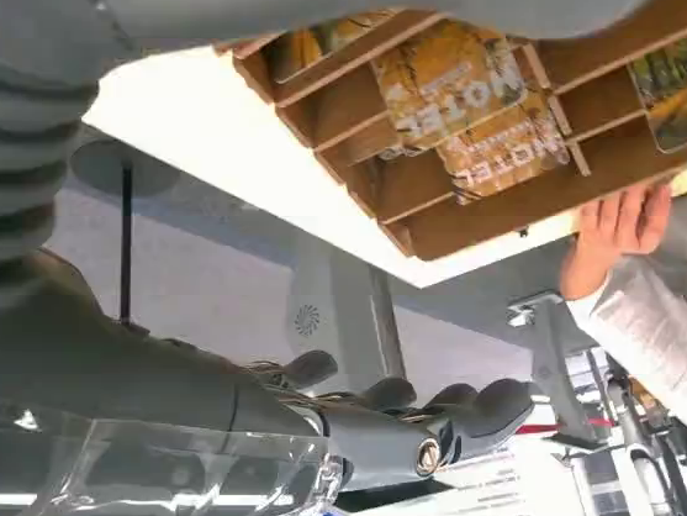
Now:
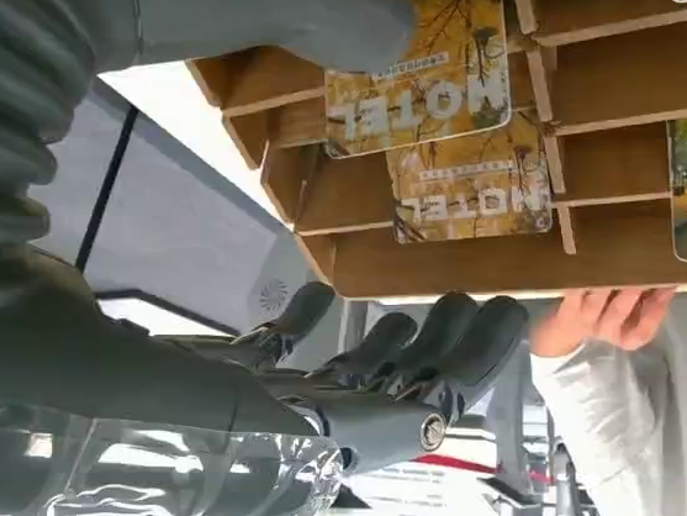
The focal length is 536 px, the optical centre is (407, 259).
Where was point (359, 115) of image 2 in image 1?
[420, 121]
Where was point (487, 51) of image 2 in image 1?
[496, 53]
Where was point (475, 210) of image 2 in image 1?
[511, 164]
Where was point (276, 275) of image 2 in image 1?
[305, 302]
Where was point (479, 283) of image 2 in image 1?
[529, 215]
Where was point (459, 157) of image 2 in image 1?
[489, 131]
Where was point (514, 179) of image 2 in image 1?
[533, 134]
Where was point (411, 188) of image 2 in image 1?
[460, 163]
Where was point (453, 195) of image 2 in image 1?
[492, 159]
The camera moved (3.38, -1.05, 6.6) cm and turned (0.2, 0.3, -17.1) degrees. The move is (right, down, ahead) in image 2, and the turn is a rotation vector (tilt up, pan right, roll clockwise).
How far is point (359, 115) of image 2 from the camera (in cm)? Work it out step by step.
In image 1: (420, 121)
Lens distortion: small
With the camera's turn undone = (420, 121) rotated by (-0.2, -0.3, 17.1) degrees = (457, 133)
Parallax in x = 457 - 359 = 98 px
Pixels from centre = 457 - 407 = 50 px
Depth = (focal length · move right - pixels from centre · move ahead) / parallax = (536 · 3.38 - 50 · 6.6) / 98 = (1811.68 - 330) / 98 = 1481.68 / 98 = 15.1 cm
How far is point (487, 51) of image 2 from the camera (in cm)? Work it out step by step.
In image 1: (496, 53)
Lens distortion: small
With the camera's turn undone = (496, 53) rotated by (-0.2, -0.3, 17.1) degrees = (549, 90)
Parallax in x = 549 - 487 = 62 px
Pixels from centre = 549 - 407 = 142 px
Depth = (focal length · move right - pixels from centre · move ahead) / parallax = (536 · 3.38 - 142 · 6.6) / 62 = (1811.68 - 937.2) / 62 = 874.48 / 62 = 14.1 cm
